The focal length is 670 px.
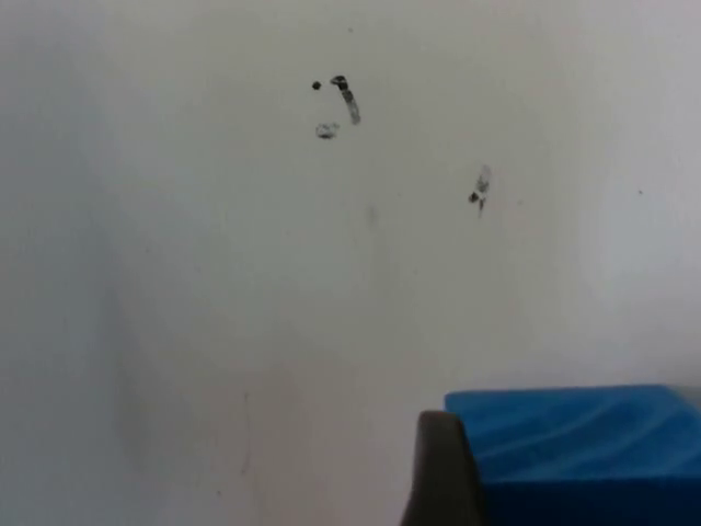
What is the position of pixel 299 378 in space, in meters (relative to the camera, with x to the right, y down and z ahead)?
(-0.012, 0.024, 0.163)

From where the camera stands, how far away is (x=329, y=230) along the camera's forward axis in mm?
158

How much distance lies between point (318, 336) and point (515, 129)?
6.6 cm

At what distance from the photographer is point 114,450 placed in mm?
170

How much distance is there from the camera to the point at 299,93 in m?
0.16

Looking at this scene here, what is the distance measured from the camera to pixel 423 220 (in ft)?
0.51

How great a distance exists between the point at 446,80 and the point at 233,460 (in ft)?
0.34

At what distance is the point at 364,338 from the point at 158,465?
6.2 centimetres

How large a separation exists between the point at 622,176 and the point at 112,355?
0.421 feet

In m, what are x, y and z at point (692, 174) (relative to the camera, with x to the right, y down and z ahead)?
(0.075, -0.024, 0.147)

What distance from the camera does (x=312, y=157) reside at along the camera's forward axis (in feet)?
0.52

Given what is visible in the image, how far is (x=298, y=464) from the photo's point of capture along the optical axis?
16.5 centimetres

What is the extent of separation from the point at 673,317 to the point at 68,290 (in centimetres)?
14.3

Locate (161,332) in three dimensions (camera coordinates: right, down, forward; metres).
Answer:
(-0.047, 0.012, 0.166)

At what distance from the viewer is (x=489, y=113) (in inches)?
5.95

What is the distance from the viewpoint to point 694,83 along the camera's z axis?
0.14 m

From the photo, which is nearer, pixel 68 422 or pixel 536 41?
pixel 536 41

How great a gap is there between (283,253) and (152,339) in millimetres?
39

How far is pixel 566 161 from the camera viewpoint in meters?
0.15
